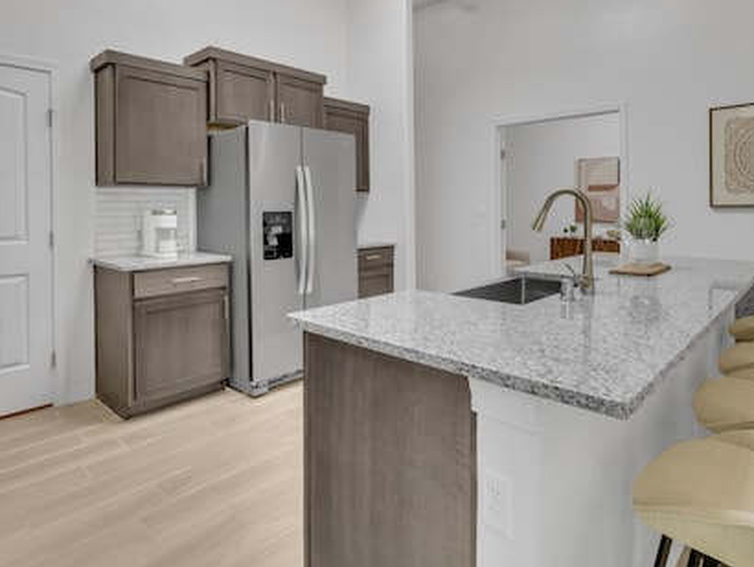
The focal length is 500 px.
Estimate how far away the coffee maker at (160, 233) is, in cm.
335.2
